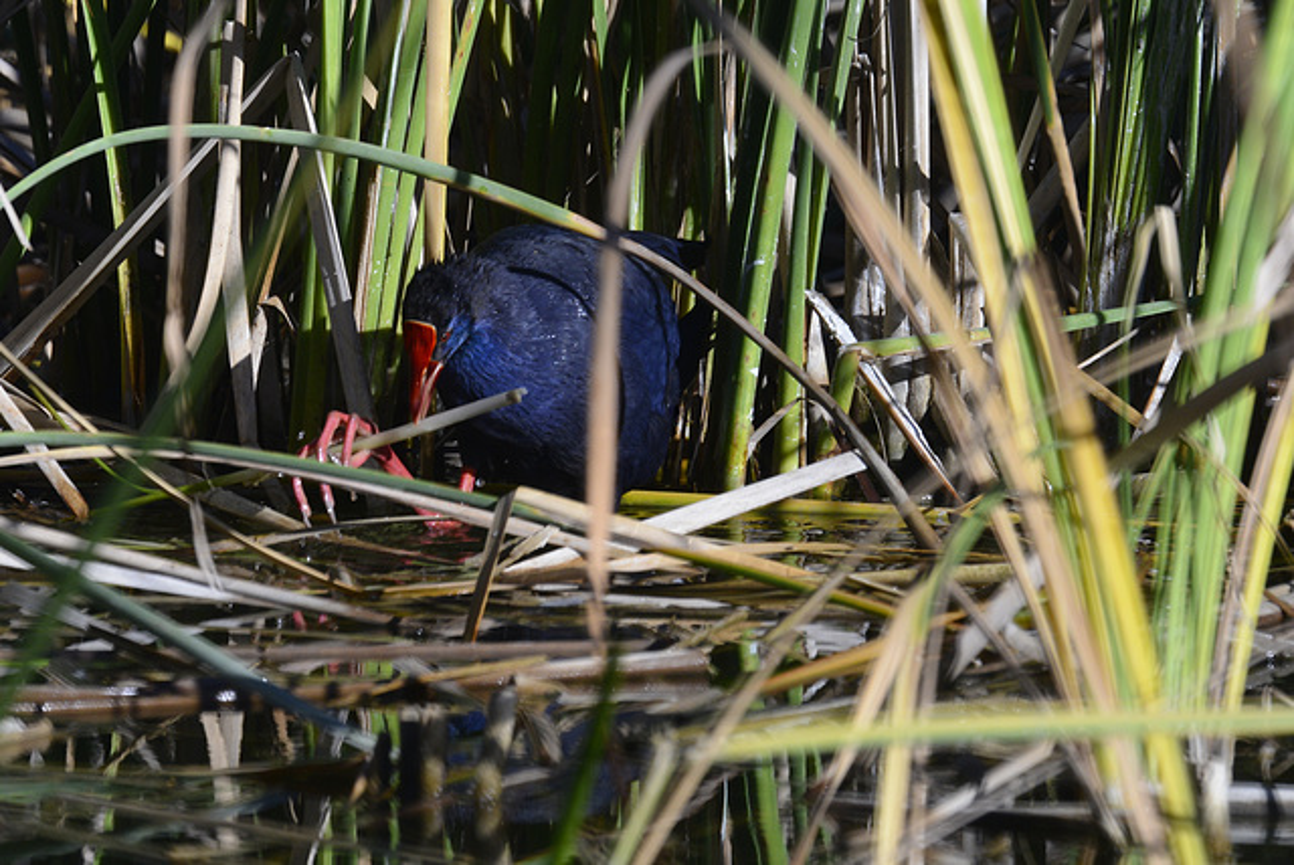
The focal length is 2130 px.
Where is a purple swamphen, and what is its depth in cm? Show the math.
Position in the image: (546, 354)
Opposite edges: (405, 326), (684, 382)
Apparent span = sqrt((684 - 405)^2 + (382 - 326)^2) = 285 px
Actual span ≈ 21.0 cm
Depth = focal length * actual span / apparent span = 2130 * 21.0 / 285 = 156.9 cm
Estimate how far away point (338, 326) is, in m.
1.49
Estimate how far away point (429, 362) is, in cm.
154.5
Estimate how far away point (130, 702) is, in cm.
107.9
